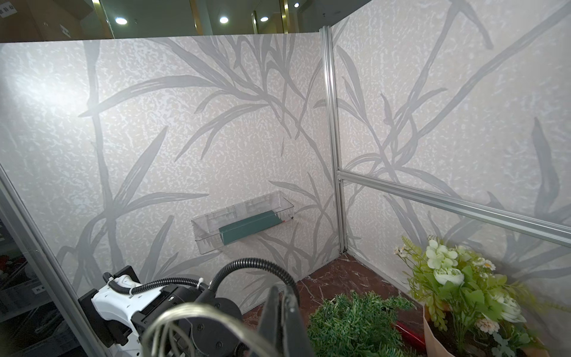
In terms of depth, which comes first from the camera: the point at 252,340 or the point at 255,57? the point at 252,340
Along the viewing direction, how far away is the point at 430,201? approx. 608 mm
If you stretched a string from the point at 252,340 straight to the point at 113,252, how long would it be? approx. 774 mm
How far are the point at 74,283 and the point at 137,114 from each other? approx. 505 mm
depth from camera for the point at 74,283 approx. 595 mm
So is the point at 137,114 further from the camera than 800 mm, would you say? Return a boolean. false
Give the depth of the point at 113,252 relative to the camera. approx. 625 mm
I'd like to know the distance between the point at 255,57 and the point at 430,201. approx. 714 mm
